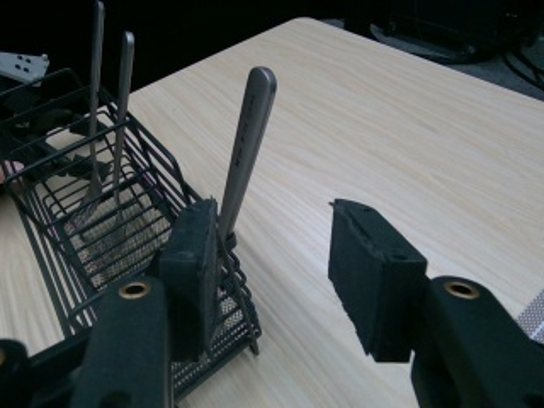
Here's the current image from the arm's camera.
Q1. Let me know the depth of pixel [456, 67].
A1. 162.1 centimetres.

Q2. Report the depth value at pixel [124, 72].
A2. 18.8 centimetres.

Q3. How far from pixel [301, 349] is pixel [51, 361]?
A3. 21.8 centimetres.

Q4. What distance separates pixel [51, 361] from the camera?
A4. 6.0 centimetres.

